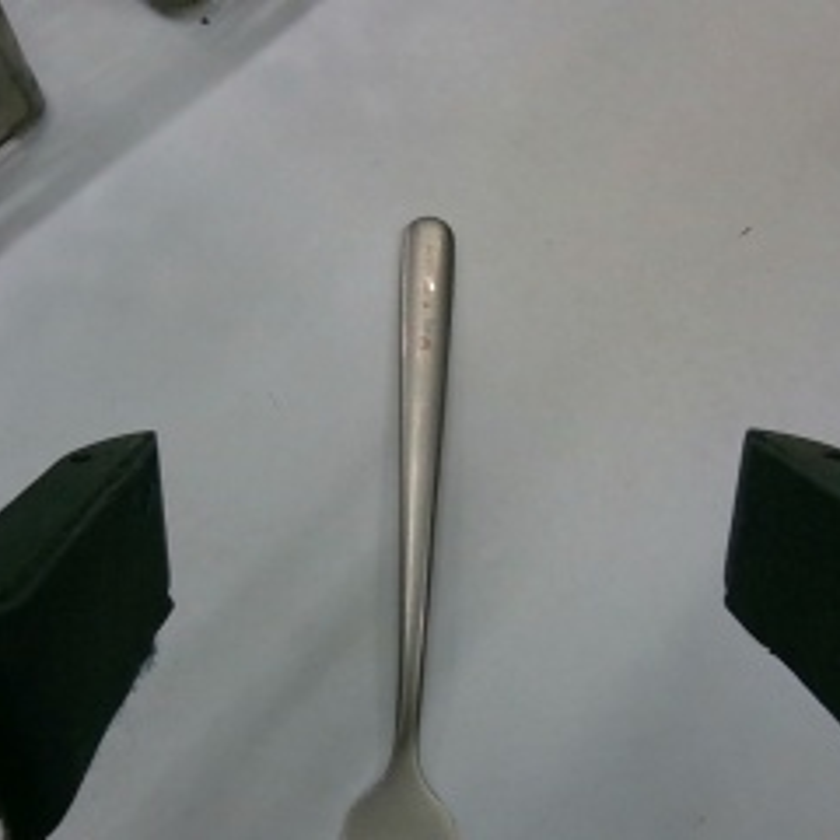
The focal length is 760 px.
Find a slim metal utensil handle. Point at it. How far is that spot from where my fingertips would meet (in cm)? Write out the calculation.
Where the fingertips would meet: pixel (452, 471), depth ≈ 11.4 cm
Slim metal utensil handle: pixel (428, 271), depth ≈ 19.3 cm
Ahead = object depth - fingertip depth = 19.3 - 11.4 = 7.9 cm
Right of the fingertips ≈ 0.1 cm
Down from the fingertips ≈ -4.6 cm
Distance = √(ahead² + right² + down²) = √(7.9² + 0.1² + (-4.6)²) = 9.1 cm
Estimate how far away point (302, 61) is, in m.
0.213
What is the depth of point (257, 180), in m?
0.199
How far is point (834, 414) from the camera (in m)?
0.186
